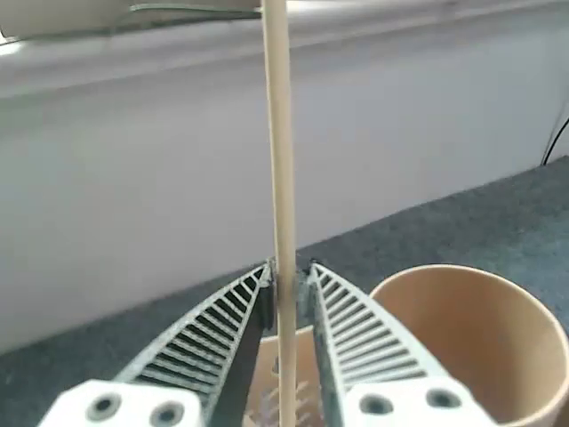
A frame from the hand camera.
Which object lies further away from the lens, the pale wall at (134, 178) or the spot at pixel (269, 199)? Of the pale wall at (134, 178) and the spot at pixel (269, 199), the one with the larger depth is the spot at pixel (269, 199).
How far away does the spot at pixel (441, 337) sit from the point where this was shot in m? Along the camera's viewing axis, the spot at pixel (441, 337) is 0.206 meters out.
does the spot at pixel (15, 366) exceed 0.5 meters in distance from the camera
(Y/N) N.
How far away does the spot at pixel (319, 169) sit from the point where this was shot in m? The spot at pixel (319, 169) has a depth from the camera of 0.446 meters.
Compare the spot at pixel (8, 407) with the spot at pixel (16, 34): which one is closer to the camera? Between the spot at pixel (8, 407) and the spot at pixel (16, 34), the lens is nearest to the spot at pixel (16, 34).
